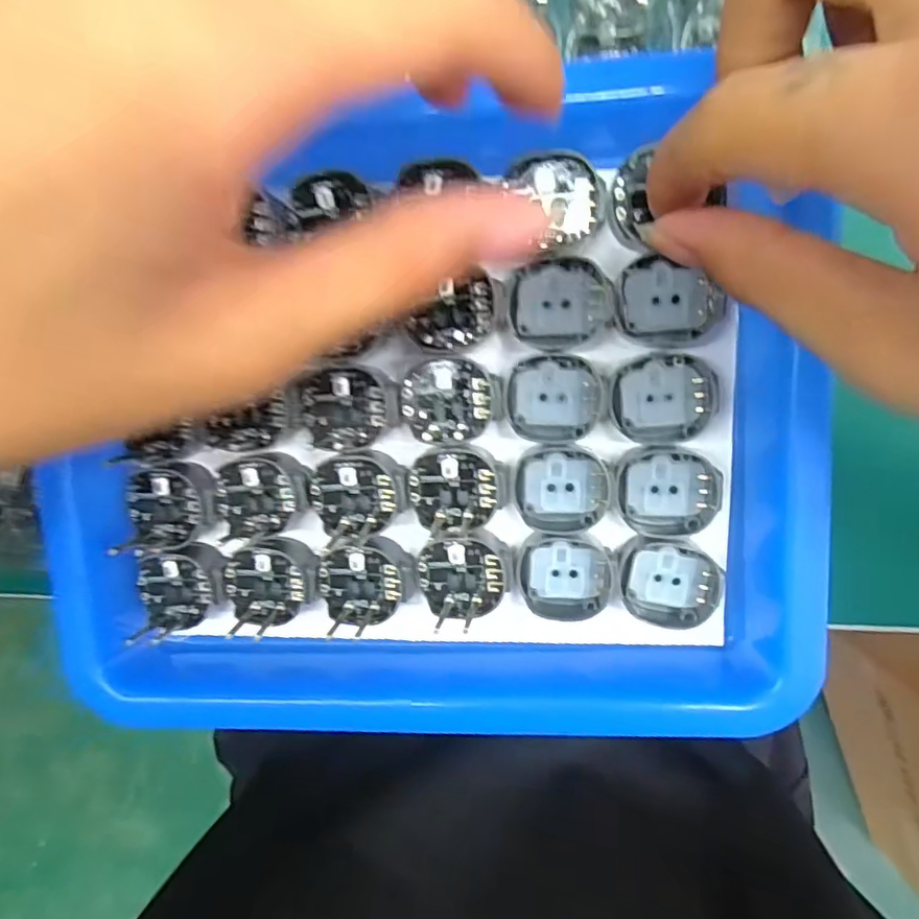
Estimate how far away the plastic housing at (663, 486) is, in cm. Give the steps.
Opposite edges: (617, 492), (722, 492)
True size ≈ 3.0 cm
Size in pixels = 722 − 617 = 105 px
Focal length ≈ 630 px
Distance = focal length × true size / size in pixels = 630 × 3.0 / 105 = 18.0 cm
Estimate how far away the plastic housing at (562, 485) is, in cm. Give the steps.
Opposite edges: (515, 489), (609, 489)
True size ≈ 2.7 cm
Size in pixels = 609 − 515 = 94 px
Distance = focal length × true size / size in pixels = 630 × 2.7 / 94 = 18.1 cm
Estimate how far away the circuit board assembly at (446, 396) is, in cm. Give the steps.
Opposite edges: (399, 400), (493, 400)
True size ≈ 2.7 cm
Size in pixels = 493 − 399 = 94 px
Distance = focal length × true size / size in pixels = 630 × 2.7 / 94 = 18.1 cm
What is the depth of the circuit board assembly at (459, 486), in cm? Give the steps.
Opposite edges: (407, 492), (500, 492)
True size ≈ 2.7 cm
Size in pixels = 500 − 407 = 93 px
Distance = focal length × true size / size in pixels = 630 × 2.7 / 93 = 18.3 cm
